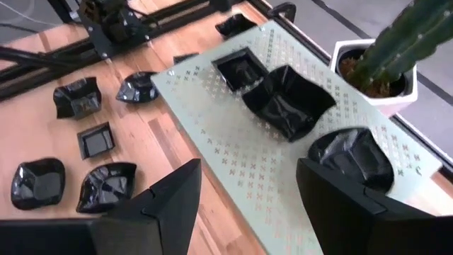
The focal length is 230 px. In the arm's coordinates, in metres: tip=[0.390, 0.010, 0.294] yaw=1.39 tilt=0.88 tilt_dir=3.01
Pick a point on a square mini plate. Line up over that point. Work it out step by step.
Square mini plate: at (96, 142)
Spot straight below the gripper: (250, 216)
Offset right in the picture ~ -0.286 m
Offset up in the picture ~ 0.154 m
Picture right, in the arm's axes = (cos(yaw), sin(yaw)) = (cos(1.39), sin(1.39)) = (0.180, 0.984)
Picture up, in the arm's axes = (-sin(yaw), cos(yaw)) = (-0.984, 0.180)
Move = offset right * picture right + offset up * picture up = -0.286 * (0.180, 0.984) + 0.154 * (-0.984, 0.180) = (-0.203, -0.254) m
Target = tip + move = (0.390, 0.010) + (-0.203, -0.254) = (0.187, -0.244) m
Distance to move = sqrt((-0.203)**2 + (-0.254)**2) = 0.325 m
Lined up before moving (within 0.02 m)? 0.325 >= 0.02, so no
